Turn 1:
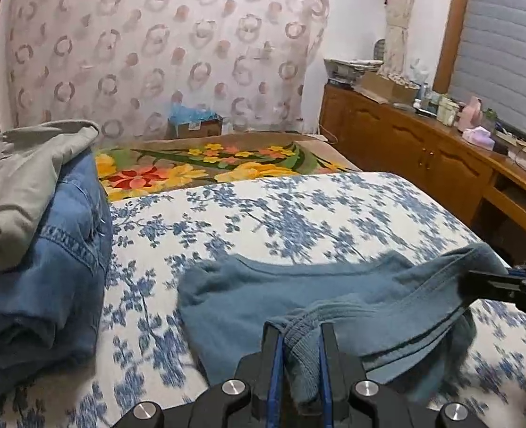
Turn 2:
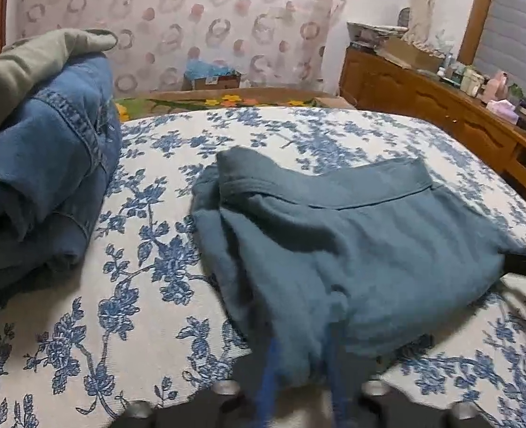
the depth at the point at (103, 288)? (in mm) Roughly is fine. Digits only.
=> 143
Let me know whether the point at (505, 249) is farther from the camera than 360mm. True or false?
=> false
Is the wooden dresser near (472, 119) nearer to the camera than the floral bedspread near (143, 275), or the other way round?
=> floral bedspread
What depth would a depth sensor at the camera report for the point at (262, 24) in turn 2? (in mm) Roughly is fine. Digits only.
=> 1657
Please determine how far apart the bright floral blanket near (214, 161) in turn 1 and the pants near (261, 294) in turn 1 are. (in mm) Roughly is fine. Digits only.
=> 993
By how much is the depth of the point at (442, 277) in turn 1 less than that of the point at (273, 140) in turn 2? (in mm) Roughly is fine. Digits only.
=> 135
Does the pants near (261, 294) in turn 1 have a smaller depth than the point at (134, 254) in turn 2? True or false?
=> false
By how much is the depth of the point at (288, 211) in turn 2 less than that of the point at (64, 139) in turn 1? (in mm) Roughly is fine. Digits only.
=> 48
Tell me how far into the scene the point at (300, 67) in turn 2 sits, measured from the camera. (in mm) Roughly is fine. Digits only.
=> 1898
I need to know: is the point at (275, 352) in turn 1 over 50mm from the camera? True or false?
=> true
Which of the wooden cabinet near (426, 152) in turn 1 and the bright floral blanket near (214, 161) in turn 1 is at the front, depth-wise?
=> bright floral blanket
